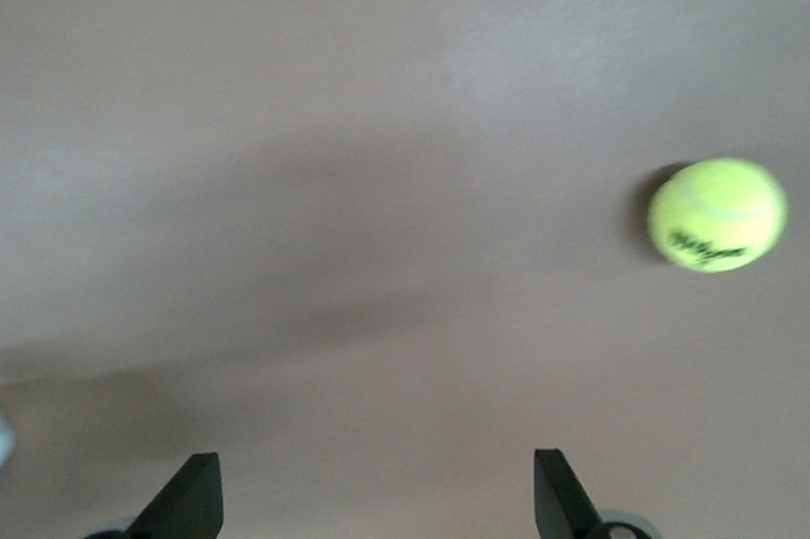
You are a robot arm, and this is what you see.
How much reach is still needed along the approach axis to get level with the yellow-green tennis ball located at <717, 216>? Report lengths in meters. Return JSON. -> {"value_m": 0.142}
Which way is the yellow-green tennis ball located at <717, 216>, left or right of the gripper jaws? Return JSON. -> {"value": "right"}
